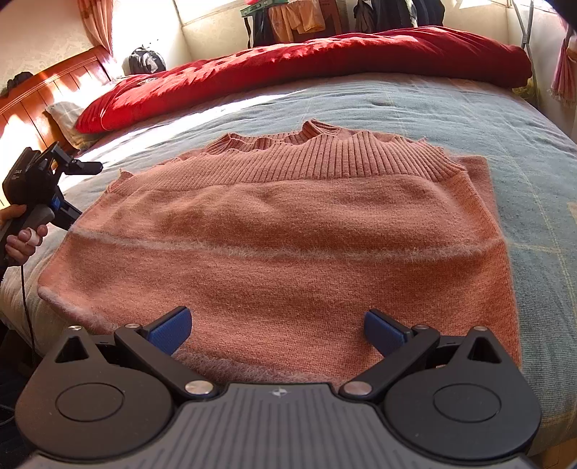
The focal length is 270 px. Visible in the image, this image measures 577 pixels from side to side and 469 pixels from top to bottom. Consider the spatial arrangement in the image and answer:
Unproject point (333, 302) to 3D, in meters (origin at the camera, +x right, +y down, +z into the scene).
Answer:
(0.032, 0.034, 0.161)

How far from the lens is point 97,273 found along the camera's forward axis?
236 millimetres

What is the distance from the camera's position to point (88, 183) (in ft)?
1.651

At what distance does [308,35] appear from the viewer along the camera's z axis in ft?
4.502

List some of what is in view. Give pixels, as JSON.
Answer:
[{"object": "bed", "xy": [523, 144]}]

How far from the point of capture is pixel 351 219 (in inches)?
7.53

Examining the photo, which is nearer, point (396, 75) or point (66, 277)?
point (66, 277)

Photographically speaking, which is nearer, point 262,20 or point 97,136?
point 97,136

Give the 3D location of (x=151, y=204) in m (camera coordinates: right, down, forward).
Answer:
(-0.151, -0.051, 0.286)

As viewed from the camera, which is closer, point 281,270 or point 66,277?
point 281,270

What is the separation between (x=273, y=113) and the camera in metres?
0.484

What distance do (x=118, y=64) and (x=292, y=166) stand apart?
196.9cm

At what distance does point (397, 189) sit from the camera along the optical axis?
0.202 meters

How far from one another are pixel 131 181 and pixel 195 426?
1.256 ft

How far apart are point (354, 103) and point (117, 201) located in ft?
1.405

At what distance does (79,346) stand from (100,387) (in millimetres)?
32

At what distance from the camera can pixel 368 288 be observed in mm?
163

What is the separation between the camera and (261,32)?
141.6cm
